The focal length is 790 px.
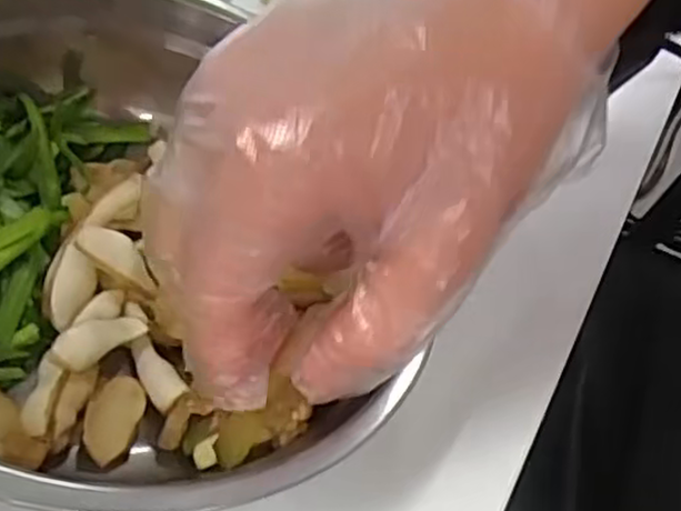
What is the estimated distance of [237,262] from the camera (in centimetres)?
18.6

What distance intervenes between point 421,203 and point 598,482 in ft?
1.10

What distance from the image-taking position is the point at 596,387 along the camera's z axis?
1.495 ft

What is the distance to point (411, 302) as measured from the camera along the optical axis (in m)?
0.20

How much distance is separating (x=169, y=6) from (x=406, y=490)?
0.649 feet

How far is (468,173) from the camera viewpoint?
0.19m

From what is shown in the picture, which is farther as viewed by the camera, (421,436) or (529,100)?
(421,436)

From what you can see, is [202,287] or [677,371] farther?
[677,371]

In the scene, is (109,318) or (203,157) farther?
(109,318)

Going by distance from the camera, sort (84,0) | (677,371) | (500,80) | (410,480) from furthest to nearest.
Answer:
(677,371) > (84,0) > (410,480) > (500,80)

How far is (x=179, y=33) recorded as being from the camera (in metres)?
0.31

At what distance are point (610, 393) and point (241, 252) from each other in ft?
1.10

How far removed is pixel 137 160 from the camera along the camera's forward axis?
12.64 inches

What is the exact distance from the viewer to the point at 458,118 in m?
0.18

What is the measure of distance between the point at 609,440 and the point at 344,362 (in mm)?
302

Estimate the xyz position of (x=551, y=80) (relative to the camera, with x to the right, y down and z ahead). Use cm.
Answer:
(4.9, -4.1, 18.4)

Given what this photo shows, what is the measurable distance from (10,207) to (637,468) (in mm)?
365

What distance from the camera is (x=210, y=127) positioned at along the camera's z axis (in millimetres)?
185

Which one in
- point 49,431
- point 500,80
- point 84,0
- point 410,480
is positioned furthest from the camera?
point 84,0

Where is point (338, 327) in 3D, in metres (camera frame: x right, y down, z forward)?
(0.000, 0.019, 0.209)

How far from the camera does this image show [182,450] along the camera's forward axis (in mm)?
257

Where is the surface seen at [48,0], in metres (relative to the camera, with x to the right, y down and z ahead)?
(-0.103, -0.090, 0.292)

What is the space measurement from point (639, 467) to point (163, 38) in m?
0.35
